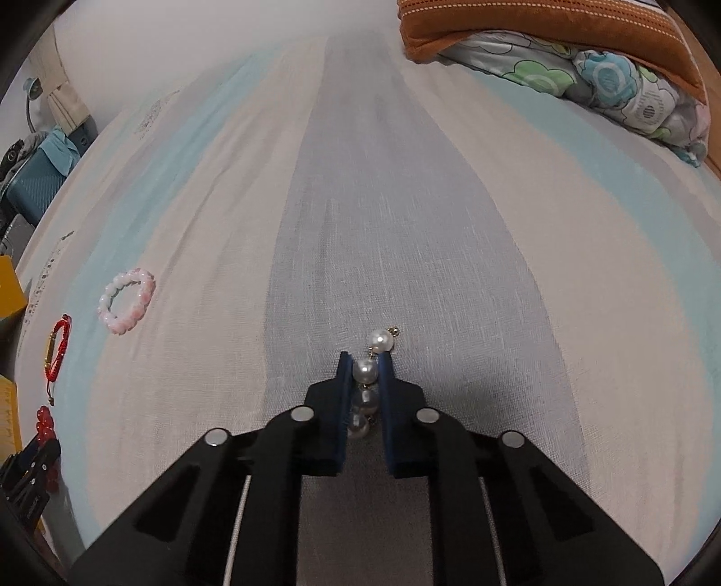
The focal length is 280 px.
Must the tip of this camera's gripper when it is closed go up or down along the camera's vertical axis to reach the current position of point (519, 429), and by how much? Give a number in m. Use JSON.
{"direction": "down", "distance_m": 0.023}

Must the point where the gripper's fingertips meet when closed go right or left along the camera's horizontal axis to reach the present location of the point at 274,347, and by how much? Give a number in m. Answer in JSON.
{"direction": "left", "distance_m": 0.048}

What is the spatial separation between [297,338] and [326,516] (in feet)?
0.28

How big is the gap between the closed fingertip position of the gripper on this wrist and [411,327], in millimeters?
28

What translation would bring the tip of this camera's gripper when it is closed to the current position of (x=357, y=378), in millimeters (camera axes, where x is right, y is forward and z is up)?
(-6, -13, 0)

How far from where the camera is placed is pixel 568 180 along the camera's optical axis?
7.35 inches

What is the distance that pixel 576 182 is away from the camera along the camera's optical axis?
18.6 centimetres

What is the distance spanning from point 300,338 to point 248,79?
66.5 centimetres

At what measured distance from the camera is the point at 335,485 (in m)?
0.10

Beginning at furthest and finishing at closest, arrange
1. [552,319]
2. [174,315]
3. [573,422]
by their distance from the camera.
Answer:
1. [174,315]
2. [552,319]
3. [573,422]

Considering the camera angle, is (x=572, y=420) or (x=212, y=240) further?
(x=212, y=240)

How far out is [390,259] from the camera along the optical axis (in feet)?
0.50

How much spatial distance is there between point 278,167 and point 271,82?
379 millimetres

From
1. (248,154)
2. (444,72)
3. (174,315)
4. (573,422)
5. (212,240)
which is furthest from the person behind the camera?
(444,72)

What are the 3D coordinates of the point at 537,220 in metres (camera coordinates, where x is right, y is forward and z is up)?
(0.117, 0.162, 0.051)

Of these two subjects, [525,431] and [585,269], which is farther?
[585,269]

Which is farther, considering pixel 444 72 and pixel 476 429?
pixel 444 72

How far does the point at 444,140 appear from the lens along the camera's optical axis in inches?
8.97

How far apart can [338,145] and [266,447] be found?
25.5 cm

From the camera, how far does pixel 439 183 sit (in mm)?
188

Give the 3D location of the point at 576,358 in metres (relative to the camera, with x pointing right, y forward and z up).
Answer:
(0.107, 0.111, -0.033)

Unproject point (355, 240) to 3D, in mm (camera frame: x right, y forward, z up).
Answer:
(-8, 165, 32)

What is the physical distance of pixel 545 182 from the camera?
0.18m

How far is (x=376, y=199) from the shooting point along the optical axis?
0.18 m

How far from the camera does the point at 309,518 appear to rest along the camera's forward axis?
88 mm

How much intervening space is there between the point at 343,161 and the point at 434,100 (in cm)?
19.5

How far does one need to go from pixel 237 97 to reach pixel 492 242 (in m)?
0.55
